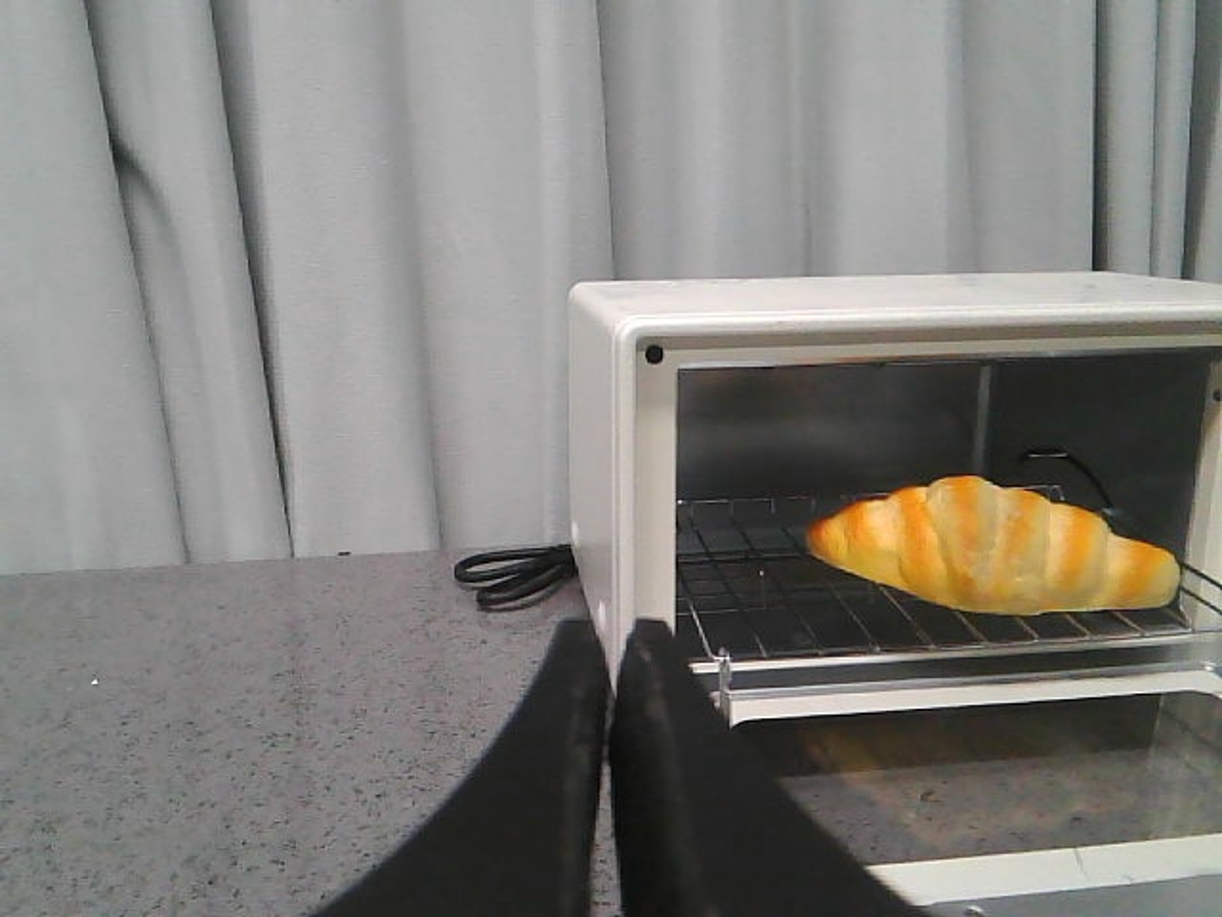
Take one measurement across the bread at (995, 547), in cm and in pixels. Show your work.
Physical size ≈ 5.5 cm
Endpoints: (979, 610), (1010, 490)
Apparent size = sqrt((1010 - 979)^2 + (610 - 490)^2) = 124 px
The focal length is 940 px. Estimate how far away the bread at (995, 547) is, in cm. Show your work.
Depth = focal length * physical size / apparent size = 940 * 5.5 / 124 = 41.7 cm
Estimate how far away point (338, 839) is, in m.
0.387
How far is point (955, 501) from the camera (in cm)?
40.9
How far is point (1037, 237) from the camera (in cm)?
75.2
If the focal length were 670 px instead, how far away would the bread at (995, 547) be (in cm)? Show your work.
Depth = focal length * physical size / apparent size = 670 * 5.5 / 124 = 29.7 cm
